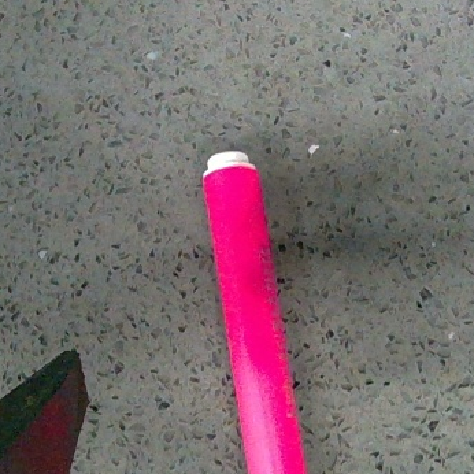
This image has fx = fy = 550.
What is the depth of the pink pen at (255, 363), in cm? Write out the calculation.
Physical span: about 1.4 cm
Edges: (232, 367), (286, 358)
Apparent span = sqrt((286 - 232)^2 + (367 - 358)^2) = 55 px
Distance = focal length * physical span / apparent span = 550 * 1.4 / 55 = 14.0 cm
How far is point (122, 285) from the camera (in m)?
0.16
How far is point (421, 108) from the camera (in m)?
0.16
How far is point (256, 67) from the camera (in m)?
0.16
